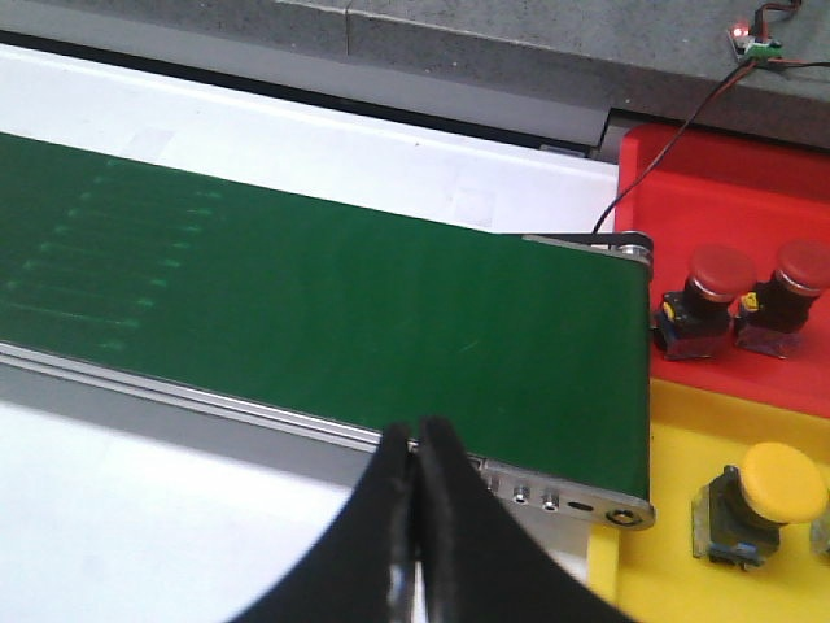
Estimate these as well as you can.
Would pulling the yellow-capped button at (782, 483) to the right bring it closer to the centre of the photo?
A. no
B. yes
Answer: A
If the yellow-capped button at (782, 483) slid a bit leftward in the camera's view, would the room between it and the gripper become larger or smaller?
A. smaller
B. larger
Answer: A
